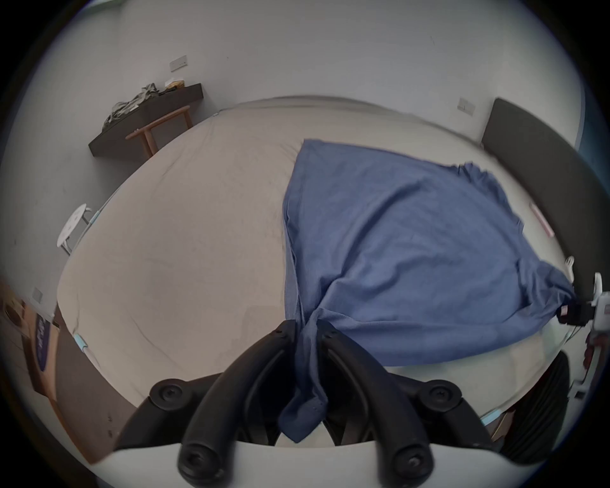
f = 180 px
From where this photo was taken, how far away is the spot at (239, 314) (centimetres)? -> 17.6 centimetres
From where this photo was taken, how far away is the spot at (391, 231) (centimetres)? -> 23.7 centimetres
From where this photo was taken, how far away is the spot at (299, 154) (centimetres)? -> 38.7 centimetres
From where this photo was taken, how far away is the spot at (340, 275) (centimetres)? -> 19.0 centimetres
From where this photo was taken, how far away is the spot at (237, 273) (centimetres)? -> 20.6 centimetres
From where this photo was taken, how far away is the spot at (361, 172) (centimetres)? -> 34.3 centimetres
